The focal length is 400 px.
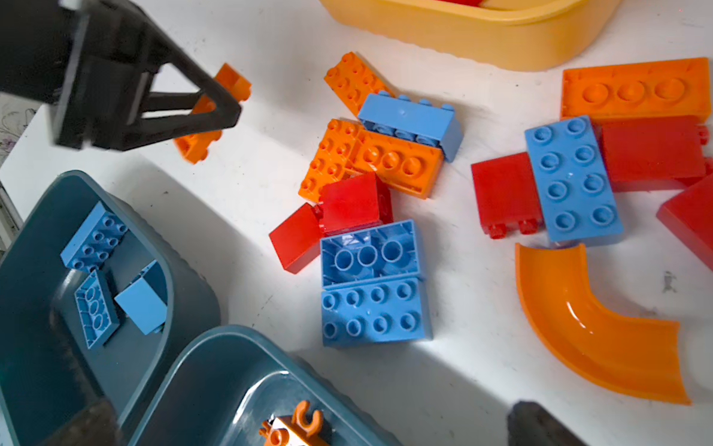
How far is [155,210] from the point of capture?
38.5 cm

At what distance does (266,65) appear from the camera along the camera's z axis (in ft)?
1.24

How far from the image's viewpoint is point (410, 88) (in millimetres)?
307

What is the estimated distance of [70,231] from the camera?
388 mm

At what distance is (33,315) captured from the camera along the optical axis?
0.38 meters

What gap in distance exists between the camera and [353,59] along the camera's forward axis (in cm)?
32.5

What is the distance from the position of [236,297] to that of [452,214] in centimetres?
17.3

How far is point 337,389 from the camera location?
26.3 centimetres

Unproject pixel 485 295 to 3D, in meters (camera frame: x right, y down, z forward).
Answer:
(0.072, 0.038, 0.245)

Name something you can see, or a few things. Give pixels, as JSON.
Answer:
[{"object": "brick", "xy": [227, 84]}]

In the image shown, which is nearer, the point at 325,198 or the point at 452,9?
the point at 452,9

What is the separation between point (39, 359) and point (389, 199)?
0.34 meters

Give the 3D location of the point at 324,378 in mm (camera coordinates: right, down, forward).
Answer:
(-22, 93, 269)

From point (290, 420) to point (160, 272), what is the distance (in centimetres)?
15.8

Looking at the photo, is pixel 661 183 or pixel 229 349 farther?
pixel 229 349

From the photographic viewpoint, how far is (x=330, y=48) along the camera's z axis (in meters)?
0.35

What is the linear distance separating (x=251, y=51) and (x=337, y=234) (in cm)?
23.4

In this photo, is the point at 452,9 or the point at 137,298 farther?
the point at 137,298
